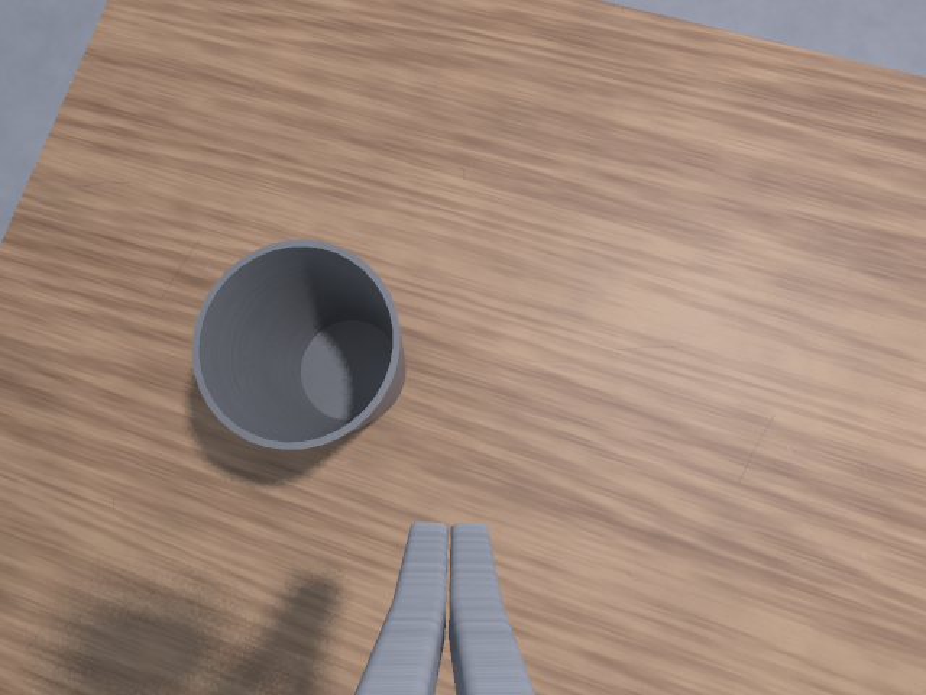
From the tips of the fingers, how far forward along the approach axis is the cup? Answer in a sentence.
The cup is 193 millimeters ahead.
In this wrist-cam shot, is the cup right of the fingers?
no
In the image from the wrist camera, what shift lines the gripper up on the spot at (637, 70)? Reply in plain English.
106 millimeters right and 111 millimeters up in the gripper's own frame.
